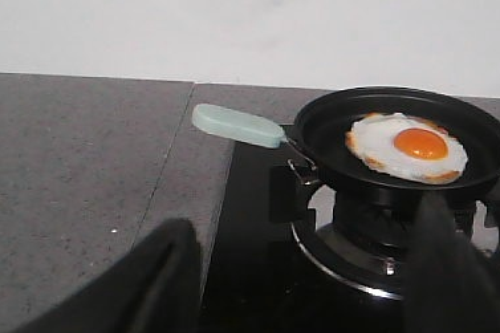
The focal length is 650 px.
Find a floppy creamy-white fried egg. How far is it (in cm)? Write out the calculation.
Pixel: (410, 147)
Edges: (348, 131), (466, 164)
Size in pixels = sqrt((466 - 348)**2 + (164 - 131)**2) = 123 px
Actual size ~ 9.4 cm
Depth = focal length * actual size / size in pixels = 650 * 9.4 / 123 = 49.7 cm
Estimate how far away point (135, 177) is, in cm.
57.4
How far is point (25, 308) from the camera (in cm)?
42.9
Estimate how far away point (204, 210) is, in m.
0.535
